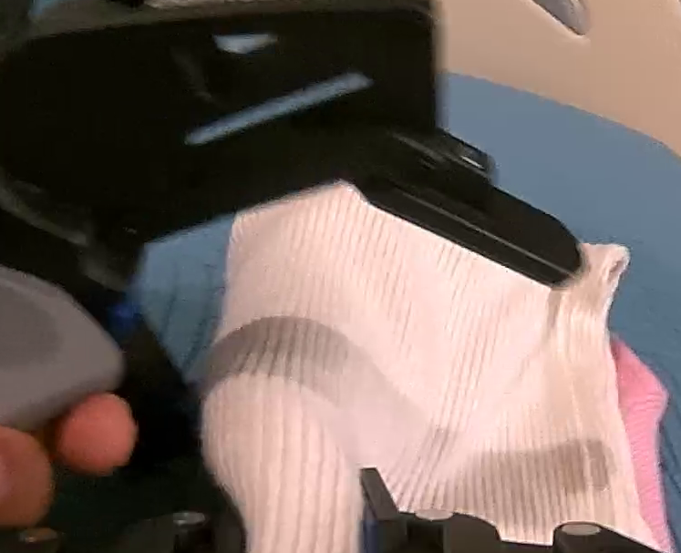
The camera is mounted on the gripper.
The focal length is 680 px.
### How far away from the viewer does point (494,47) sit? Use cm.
93.7 cm

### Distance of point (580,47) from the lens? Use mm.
913 mm

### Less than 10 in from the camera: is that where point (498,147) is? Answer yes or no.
No

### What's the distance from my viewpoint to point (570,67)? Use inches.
36.5 in

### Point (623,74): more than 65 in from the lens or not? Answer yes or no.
No

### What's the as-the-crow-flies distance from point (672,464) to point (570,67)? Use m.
0.782 m

